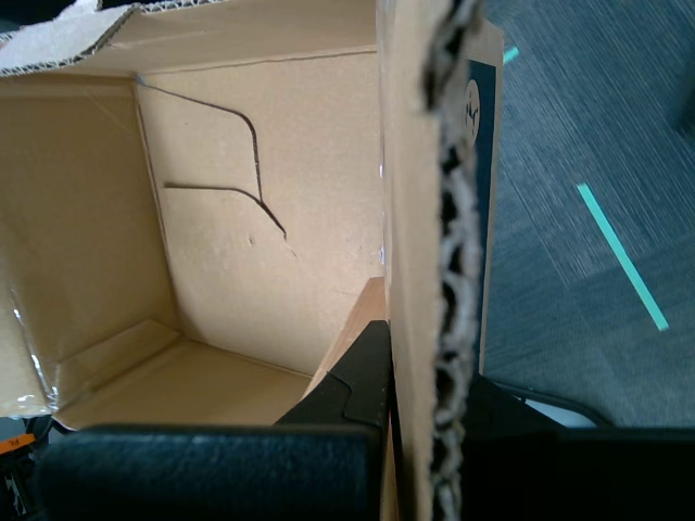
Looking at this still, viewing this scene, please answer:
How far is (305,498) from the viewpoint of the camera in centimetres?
3.7

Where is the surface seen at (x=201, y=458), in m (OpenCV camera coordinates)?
(-0.013, 0.016, 0.035)

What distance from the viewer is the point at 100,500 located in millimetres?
37

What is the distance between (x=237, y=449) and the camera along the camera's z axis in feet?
0.12

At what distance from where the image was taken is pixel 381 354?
3.31 inches

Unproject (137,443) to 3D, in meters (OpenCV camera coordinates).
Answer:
(-0.018, 0.015, 0.035)

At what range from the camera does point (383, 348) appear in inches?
3.42

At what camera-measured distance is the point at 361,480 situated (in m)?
0.04

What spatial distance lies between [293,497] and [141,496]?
0.01 m

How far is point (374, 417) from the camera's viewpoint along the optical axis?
0.197 ft

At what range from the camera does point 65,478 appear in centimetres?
3.6

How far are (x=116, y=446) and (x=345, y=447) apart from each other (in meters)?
0.02

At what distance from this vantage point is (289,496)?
0.04m

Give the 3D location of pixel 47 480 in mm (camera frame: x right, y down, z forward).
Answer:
(-26, 18, 36)
